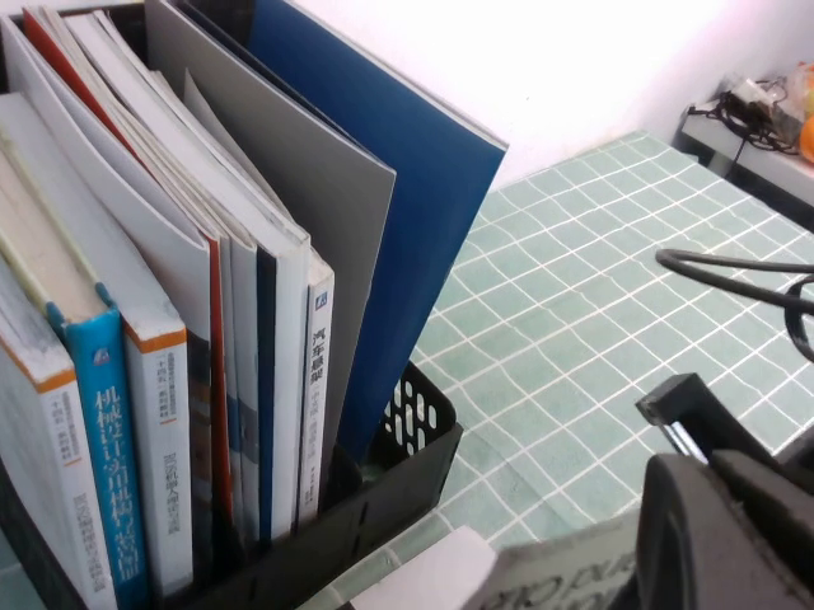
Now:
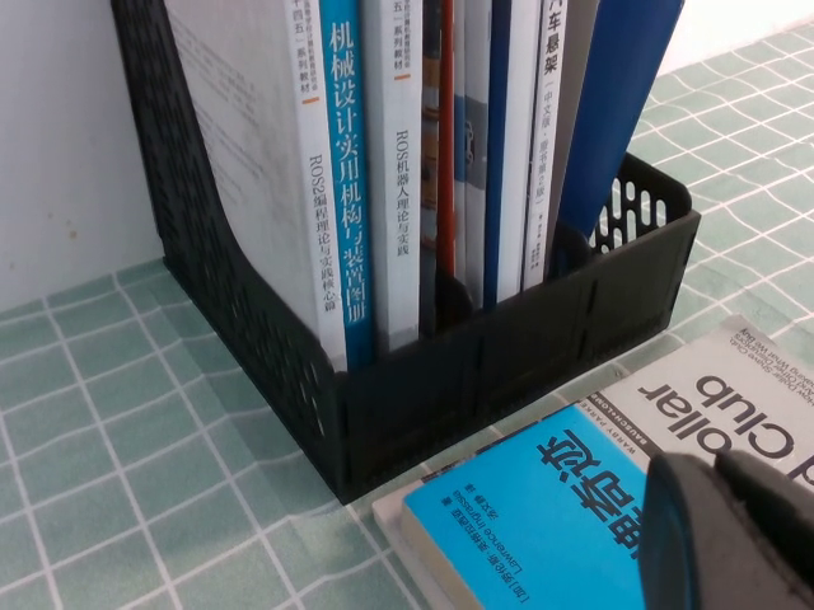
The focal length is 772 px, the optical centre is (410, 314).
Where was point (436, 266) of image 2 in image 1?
[213, 516]
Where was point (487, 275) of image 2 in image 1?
[262, 519]
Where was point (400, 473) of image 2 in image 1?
out of view
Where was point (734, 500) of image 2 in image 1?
on the gripper
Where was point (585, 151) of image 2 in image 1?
[361, 388]
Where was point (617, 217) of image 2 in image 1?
[398, 406]
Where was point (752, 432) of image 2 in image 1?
out of view
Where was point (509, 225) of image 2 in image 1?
[280, 488]
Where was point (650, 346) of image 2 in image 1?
[420, 527]
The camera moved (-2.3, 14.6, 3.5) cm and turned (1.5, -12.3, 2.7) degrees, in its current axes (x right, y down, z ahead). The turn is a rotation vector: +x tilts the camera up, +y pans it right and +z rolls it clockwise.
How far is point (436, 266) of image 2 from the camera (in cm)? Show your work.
In image 1: (213, 516)
Lens distortion: small
Corrected for the turn = (213, 516) rotated by (-1.5, 12.3, -2.7) degrees = (392, 537)
Parallax in y = 537 − 266 = 271 px
Pixels from centre = 537 − 314 = 223 px
Depth = (focal length × move down − pixels from centre × move ahead) / parallax = (772 × 14.6 − 223 × 3.5) / 271 = (11271.2 − 780.5) / 271 = 10490.7 / 271 = 38.7 cm
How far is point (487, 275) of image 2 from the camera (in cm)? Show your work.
In image 1: (262, 519)
Lens distortion: small
Corrected for the turn = (262, 519) rotated by (-1.5, 12.3, -2.7) degrees = (439, 540)
Parallax in y = 540 − 275 = 265 px
Pixels from centre = 540 − 314 = 226 px
Depth = (focal length × move down − pixels from centre × move ahead) / parallax = (772 × 14.6 − 226 × 3.5) / 265 = (11271.2 − 791) / 265 = 10480.2 / 265 = 39.5 cm
